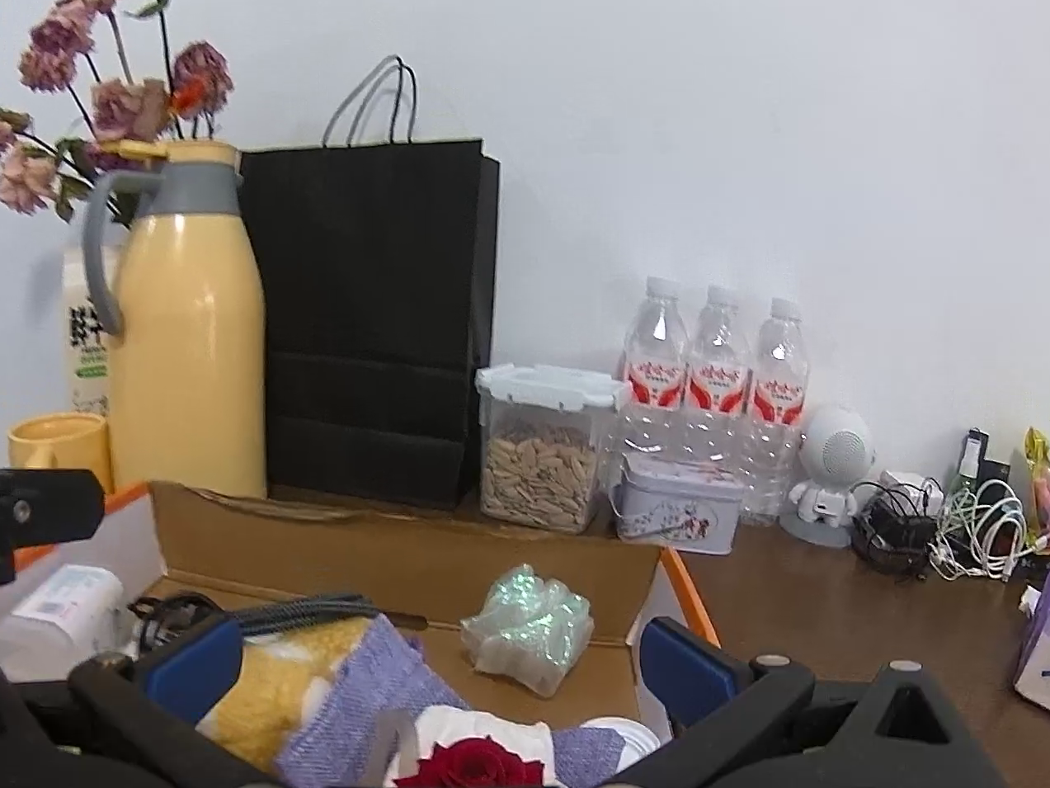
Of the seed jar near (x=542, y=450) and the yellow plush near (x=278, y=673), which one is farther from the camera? The seed jar
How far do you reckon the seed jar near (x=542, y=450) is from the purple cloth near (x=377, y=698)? Around 31.3 centimeters
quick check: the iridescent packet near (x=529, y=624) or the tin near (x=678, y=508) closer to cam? The iridescent packet
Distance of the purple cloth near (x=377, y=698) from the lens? Around 23.1 centimeters
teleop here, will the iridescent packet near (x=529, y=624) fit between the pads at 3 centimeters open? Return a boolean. False
